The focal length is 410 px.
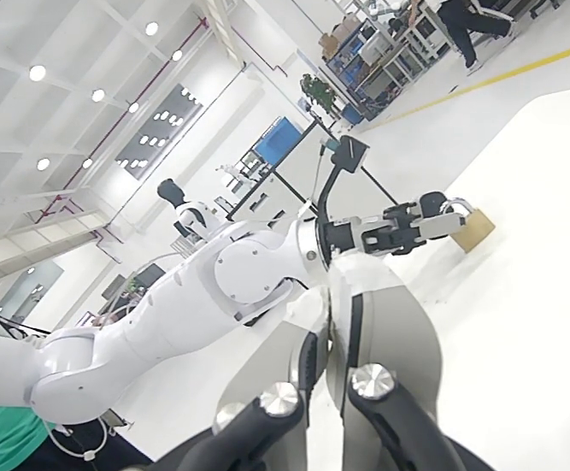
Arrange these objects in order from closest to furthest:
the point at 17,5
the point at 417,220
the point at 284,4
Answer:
the point at 417,220, the point at 17,5, the point at 284,4

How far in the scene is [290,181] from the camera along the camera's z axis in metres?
2.27

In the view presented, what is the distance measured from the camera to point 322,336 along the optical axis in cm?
11.3

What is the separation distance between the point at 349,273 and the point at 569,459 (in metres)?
0.20

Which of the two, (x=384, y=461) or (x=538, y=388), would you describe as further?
(x=538, y=388)

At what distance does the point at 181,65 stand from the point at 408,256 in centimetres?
641.8

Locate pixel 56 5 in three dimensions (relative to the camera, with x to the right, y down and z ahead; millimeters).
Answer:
(-2222, -2249, 4171)

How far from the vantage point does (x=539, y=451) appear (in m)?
0.22

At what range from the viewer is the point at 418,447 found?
0.231 ft

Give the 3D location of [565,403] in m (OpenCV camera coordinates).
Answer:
(0.174, 0.103, 0.233)

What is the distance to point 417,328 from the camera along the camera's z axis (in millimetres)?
101

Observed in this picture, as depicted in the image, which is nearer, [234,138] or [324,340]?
[324,340]

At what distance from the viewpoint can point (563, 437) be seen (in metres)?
0.22

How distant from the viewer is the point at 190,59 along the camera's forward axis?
20.550 ft

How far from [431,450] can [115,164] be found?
6722 mm

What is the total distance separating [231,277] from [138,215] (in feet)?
18.80

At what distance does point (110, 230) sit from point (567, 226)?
615.6cm

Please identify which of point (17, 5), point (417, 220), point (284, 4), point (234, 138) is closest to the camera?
point (417, 220)

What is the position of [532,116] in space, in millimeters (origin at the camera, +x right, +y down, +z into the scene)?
(355, -172, 585)

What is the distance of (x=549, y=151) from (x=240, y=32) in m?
6.45

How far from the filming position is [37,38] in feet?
13.93

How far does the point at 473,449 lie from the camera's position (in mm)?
259

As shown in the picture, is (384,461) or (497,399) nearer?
(384,461)
